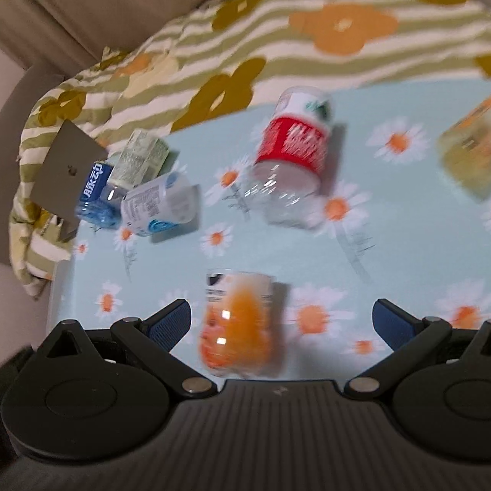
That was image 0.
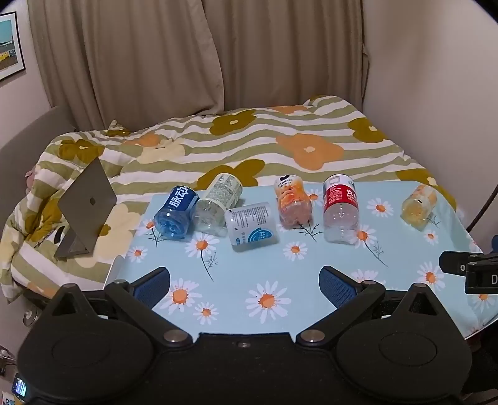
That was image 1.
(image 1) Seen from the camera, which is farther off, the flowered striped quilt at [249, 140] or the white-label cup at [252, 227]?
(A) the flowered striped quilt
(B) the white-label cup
(A)
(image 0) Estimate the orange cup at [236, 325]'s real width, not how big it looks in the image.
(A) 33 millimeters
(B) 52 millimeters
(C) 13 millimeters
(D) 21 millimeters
(B)
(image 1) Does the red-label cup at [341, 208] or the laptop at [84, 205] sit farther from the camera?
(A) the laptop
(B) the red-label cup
(A)
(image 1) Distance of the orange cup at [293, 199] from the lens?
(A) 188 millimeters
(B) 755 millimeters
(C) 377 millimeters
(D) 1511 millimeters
(C)
